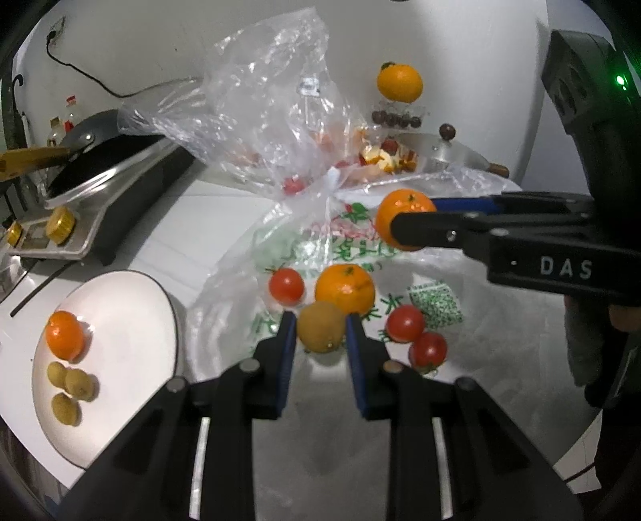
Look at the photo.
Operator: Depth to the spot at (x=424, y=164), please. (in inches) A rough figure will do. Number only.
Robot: 12
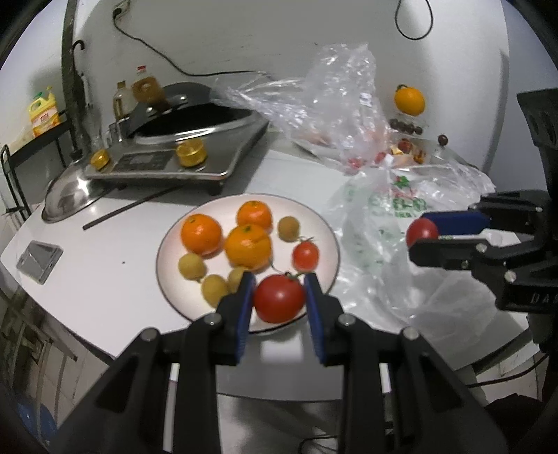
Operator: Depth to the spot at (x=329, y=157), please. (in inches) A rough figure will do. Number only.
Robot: 16
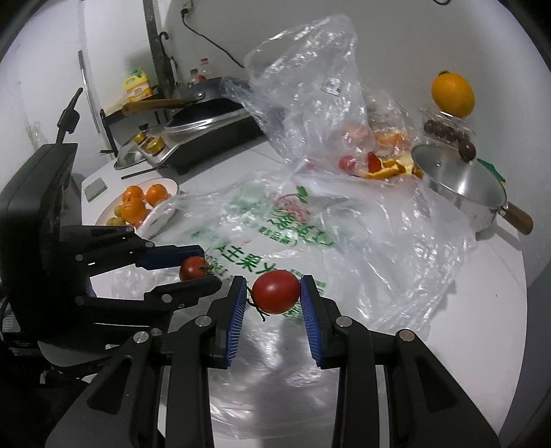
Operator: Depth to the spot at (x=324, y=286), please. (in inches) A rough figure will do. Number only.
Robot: 8
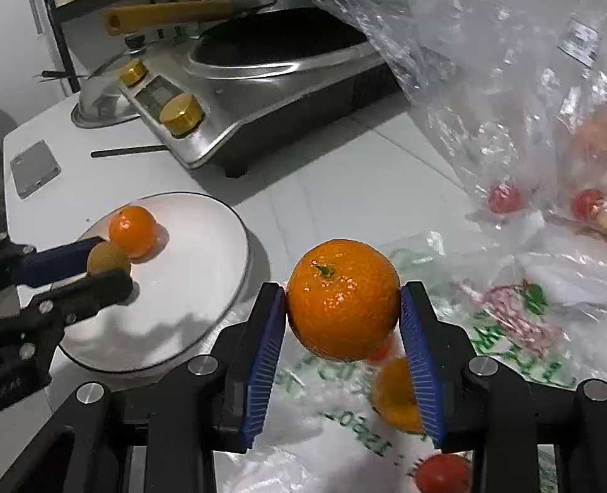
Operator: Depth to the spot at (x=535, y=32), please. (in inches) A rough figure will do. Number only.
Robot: 9
